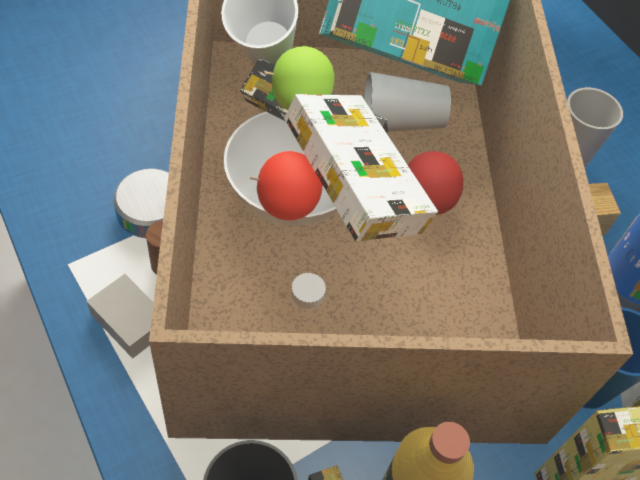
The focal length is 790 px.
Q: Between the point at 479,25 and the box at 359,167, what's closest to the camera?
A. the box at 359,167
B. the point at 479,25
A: A
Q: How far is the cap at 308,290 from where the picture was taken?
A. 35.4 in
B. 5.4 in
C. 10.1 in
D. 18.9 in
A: A
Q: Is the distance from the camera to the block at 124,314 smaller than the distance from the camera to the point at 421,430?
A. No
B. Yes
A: A
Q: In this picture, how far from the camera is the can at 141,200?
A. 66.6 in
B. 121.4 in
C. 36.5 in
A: C
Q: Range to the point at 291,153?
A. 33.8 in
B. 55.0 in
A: A
